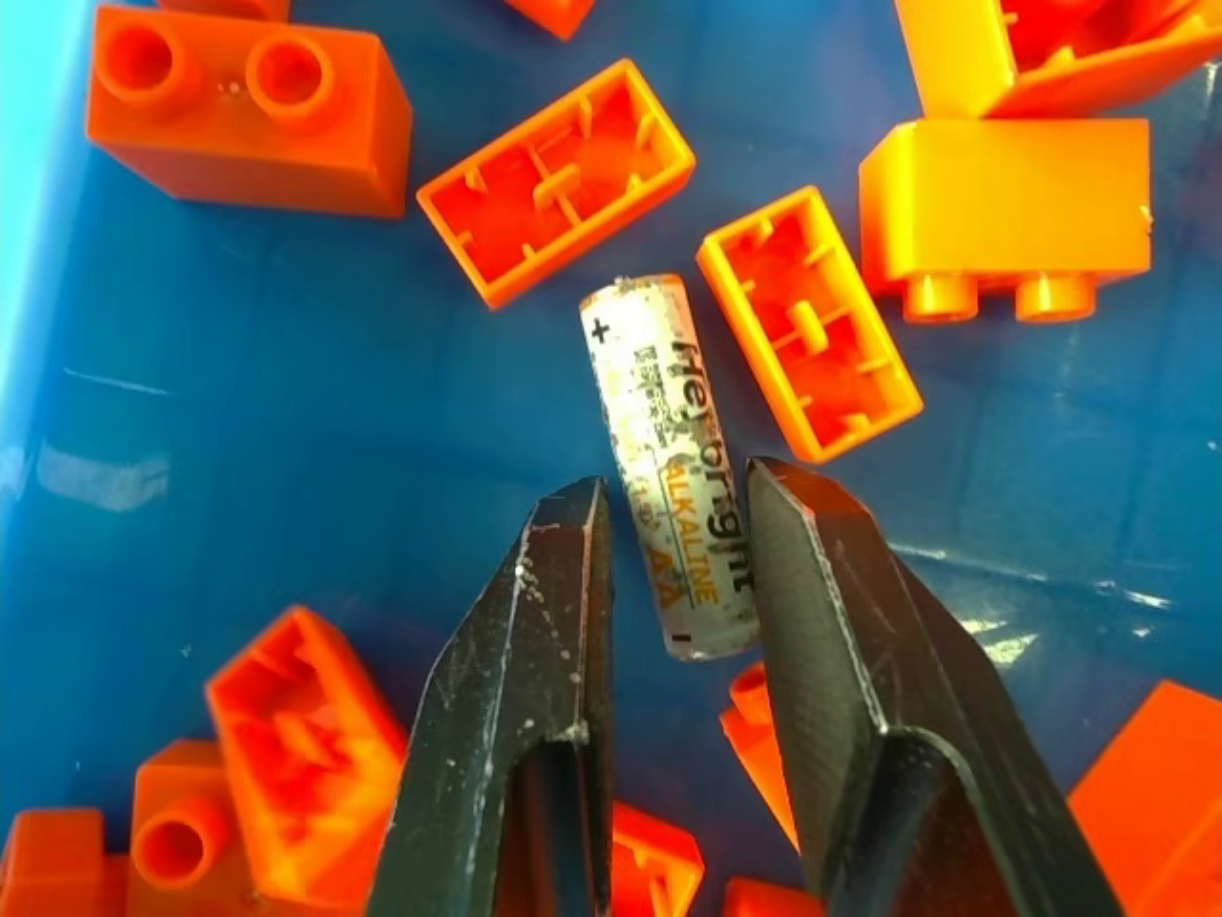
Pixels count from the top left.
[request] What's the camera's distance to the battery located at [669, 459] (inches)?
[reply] 3.9 inches
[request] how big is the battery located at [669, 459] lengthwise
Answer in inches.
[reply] 2.0 inches
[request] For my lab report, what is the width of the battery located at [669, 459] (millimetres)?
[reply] 14 millimetres
